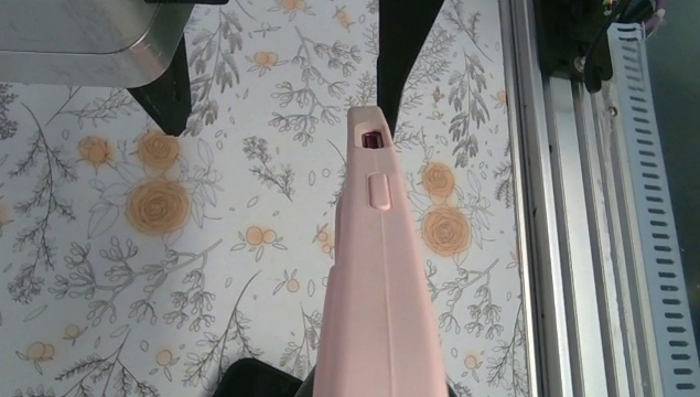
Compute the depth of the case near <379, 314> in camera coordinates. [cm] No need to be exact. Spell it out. six centimetres
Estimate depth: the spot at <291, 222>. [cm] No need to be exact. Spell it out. thirty-three centimetres
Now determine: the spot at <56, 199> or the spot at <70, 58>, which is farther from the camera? the spot at <56, 199>
